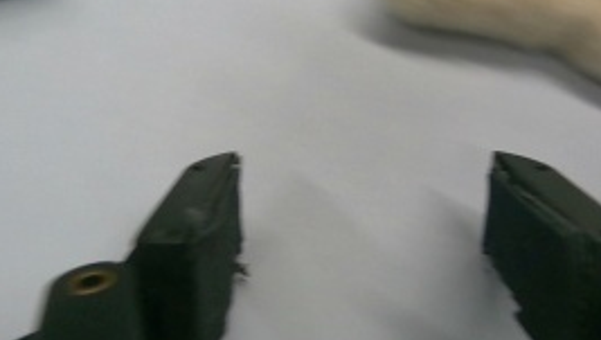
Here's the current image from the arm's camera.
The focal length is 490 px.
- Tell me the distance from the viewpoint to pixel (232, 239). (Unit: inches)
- 3.4in.
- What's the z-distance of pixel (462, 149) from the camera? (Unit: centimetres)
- 12.4cm.
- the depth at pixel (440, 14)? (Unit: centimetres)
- 12.8cm.
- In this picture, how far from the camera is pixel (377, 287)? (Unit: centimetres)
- 11.0cm.
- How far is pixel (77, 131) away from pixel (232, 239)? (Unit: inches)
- 2.8in.
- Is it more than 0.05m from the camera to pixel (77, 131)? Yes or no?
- Yes.
